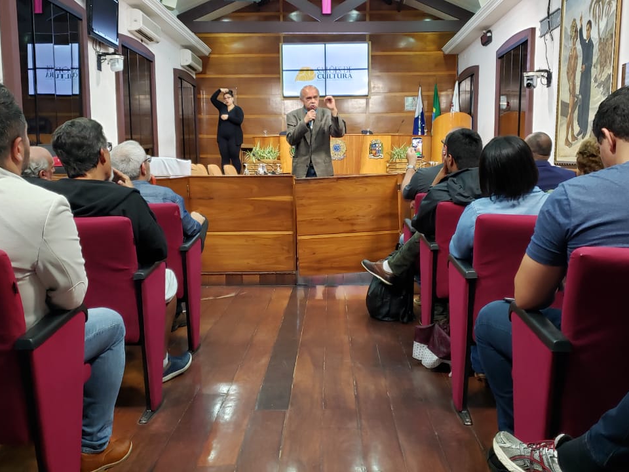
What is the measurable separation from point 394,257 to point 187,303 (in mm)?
1174

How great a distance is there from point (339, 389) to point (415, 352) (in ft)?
1.56

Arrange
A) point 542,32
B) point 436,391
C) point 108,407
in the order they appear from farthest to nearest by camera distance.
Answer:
1. point 542,32
2. point 436,391
3. point 108,407

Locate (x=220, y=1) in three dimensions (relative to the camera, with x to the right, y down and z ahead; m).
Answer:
(-1.69, -4.21, 9.81)

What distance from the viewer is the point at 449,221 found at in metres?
2.38

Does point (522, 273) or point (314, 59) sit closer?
point (522, 273)

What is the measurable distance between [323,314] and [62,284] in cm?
228

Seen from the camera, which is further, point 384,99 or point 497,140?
point 384,99

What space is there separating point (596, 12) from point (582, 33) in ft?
0.99

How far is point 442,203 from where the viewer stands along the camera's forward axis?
2375 mm

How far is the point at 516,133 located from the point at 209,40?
20.3 ft

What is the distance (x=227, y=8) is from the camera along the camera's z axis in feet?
33.7

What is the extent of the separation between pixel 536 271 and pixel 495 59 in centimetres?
748

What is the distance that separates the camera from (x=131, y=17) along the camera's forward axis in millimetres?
6927

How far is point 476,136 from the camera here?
272 cm

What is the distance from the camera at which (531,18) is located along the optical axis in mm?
6527

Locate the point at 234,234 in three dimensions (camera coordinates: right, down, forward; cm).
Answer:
(-61, -1, 419)

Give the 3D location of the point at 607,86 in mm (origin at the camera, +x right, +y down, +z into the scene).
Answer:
(2440, -1245, 4592)

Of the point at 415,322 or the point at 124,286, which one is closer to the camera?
the point at 124,286

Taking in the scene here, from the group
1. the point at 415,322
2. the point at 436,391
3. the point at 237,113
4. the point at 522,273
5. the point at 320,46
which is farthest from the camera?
the point at 320,46

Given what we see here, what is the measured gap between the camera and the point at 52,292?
1.34m

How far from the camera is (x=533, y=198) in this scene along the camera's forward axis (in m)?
1.98

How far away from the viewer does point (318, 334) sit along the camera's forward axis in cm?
309
